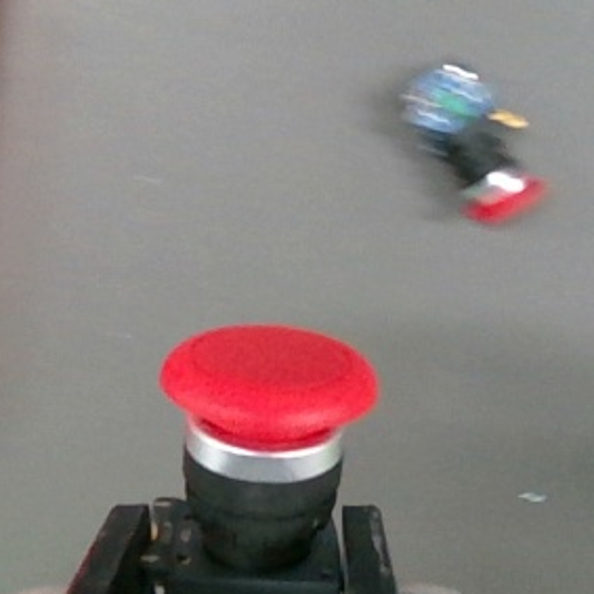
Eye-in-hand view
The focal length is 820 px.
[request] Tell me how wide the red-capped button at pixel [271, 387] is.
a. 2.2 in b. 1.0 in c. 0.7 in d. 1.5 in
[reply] d
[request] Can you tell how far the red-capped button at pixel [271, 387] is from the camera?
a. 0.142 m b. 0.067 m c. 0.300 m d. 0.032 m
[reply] a
